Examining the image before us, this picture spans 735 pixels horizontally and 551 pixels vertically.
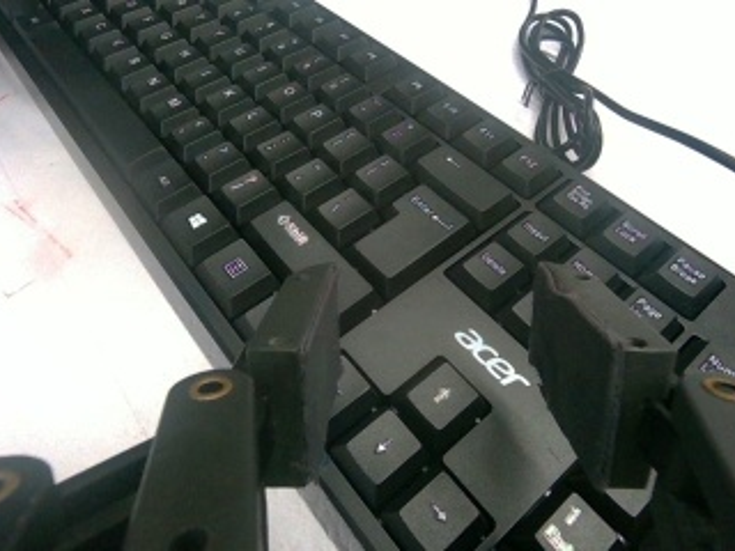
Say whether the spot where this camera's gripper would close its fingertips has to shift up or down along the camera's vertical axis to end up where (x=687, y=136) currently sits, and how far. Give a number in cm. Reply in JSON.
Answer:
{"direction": "up", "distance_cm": 4.7}

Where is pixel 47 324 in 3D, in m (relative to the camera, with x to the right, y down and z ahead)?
(-0.100, 0.016, 0.161)

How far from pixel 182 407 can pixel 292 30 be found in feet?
0.682

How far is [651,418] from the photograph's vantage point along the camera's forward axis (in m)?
0.067

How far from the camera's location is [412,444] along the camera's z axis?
0.383 feet

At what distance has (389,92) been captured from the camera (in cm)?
19.6

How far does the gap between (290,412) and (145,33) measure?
216mm

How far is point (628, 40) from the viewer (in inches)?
10.11

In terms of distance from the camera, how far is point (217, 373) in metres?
0.074

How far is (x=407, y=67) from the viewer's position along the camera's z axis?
20.5 centimetres

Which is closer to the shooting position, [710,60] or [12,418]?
[12,418]

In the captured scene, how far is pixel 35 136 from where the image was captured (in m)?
0.217

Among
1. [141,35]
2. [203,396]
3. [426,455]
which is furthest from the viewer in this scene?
[141,35]

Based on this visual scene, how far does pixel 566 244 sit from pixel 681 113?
127 millimetres

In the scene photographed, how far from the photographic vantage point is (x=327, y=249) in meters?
0.151

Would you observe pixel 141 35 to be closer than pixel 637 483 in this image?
No

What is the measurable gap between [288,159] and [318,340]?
0.107 m

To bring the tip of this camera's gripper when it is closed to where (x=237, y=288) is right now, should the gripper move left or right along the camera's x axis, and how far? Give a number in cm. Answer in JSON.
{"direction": "left", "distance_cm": 5.1}

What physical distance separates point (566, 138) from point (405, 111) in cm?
7.0

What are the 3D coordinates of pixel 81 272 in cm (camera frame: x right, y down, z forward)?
(-9.7, -0.1, 17.3)

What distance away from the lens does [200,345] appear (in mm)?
155

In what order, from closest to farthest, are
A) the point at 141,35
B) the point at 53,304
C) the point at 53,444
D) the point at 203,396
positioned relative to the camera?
the point at 203,396
the point at 53,444
the point at 53,304
the point at 141,35

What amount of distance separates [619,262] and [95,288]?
16.7cm

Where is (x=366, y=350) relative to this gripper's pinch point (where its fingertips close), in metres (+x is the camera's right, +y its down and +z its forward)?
(-0.015, 0.014, 0.022)

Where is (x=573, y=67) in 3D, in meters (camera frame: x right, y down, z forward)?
(0.095, -0.096, 0.225)

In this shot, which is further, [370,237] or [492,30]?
[492,30]

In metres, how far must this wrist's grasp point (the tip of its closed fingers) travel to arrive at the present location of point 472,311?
0.032
